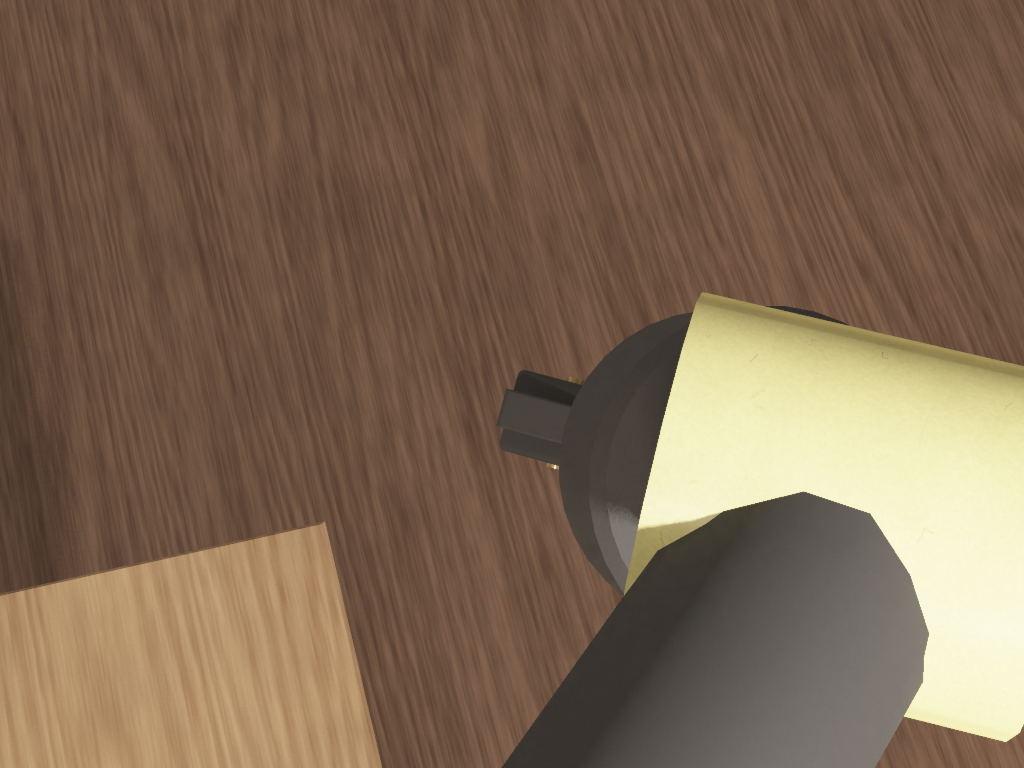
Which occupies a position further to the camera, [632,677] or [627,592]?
[627,592]

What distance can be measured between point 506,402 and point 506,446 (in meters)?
0.018

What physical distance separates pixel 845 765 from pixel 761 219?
1792 millimetres

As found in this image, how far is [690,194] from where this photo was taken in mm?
2098

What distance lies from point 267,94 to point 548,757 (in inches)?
74.46

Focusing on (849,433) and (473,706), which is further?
(473,706)

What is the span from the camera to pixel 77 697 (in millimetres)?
956

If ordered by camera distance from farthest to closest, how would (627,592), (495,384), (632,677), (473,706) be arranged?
(495,384) → (473,706) → (627,592) → (632,677)

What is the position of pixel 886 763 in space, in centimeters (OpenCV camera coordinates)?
(30.9, 31.4, 183.3)

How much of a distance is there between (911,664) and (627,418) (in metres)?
0.111

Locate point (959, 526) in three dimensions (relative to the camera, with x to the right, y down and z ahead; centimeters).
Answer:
(6.7, 2.1, 33.1)

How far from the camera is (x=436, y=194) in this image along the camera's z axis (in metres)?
2.095

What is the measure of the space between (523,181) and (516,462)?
297mm

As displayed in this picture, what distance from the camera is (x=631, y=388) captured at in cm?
43.0

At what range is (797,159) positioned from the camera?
211.8 centimetres

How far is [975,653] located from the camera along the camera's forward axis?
33.4cm

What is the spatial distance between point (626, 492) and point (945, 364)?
0.097m

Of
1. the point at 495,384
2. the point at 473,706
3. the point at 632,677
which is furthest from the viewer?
the point at 495,384

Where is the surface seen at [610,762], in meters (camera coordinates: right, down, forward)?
(0.013, 0.051, 0.298)

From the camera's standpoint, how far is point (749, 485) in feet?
1.097

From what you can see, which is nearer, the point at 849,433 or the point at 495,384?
the point at 849,433

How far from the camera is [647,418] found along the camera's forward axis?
1.408ft

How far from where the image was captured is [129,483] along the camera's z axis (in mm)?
1949
